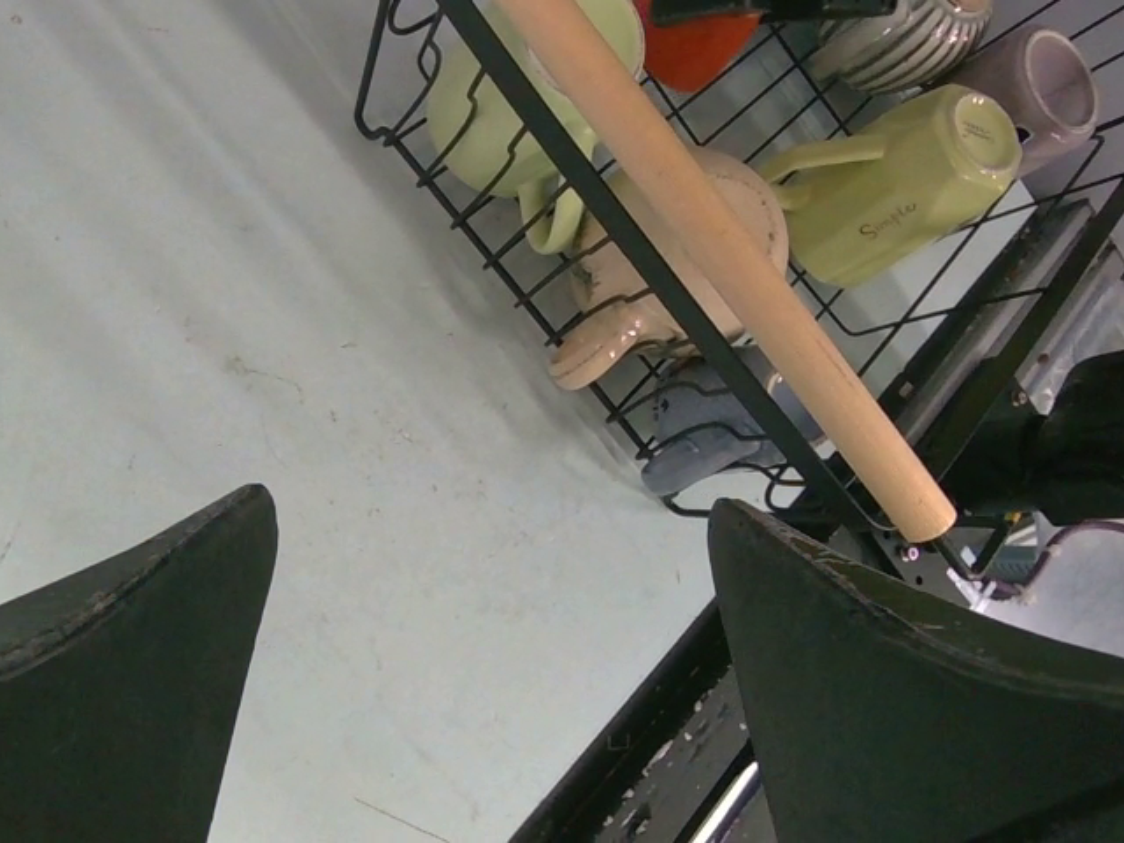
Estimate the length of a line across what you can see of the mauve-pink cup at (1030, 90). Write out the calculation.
Real span ≈ 8.2 cm
Edges: (995, 44), (1076, 148)
Apparent span = sqrt((1076 - 995)^2 + (148 - 44)^2) = 132 px
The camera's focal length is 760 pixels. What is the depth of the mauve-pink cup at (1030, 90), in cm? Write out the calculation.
Distance = focal length * real span / apparent span = 760 * 8.2 / 132 = 47.2 cm
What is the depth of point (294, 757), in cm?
34.3
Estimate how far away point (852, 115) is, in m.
0.523
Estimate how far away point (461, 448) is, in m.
0.398
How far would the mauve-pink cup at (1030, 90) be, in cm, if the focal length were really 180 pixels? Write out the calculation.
Distance = focal length * real span / apparent span = 180 * 8.2 / 132 = 11.2 cm
